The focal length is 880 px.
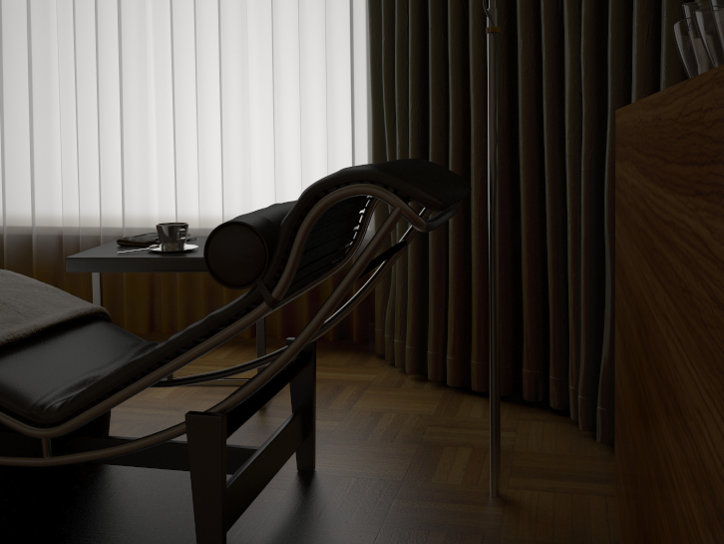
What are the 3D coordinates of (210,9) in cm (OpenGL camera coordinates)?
(-61, 106, -347)

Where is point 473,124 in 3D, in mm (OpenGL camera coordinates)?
(355, 471, -2786)

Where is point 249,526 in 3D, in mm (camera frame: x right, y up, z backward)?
(-247, -556, -1999)

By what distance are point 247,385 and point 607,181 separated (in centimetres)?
117

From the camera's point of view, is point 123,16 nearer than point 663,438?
No

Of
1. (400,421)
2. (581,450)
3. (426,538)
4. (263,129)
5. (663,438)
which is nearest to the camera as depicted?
(663,438)

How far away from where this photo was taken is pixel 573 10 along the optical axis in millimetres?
2423

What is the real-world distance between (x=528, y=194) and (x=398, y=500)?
3.41 feet

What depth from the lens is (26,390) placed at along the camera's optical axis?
6.03 feet

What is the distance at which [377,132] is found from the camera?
3.27m

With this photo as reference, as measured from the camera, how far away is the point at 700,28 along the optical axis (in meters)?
1.27

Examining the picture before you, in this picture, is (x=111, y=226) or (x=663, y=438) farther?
(x=111, y=226)

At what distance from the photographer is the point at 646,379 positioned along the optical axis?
1120 millimetres

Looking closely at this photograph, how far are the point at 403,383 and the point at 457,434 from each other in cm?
54

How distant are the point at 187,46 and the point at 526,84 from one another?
60.4 inches

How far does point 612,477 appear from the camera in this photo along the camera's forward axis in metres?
2.25

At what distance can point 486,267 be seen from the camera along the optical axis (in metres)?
2.85

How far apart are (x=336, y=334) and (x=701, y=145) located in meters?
2.92

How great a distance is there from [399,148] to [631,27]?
3.39 ft

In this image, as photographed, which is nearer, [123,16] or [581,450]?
[581,450]

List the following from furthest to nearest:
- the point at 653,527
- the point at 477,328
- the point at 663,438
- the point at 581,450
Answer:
the point at 477,328 → the point at 581,450 → the point at 653,527 → the point at 663,438

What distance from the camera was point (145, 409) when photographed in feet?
9.28

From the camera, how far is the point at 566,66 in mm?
2473
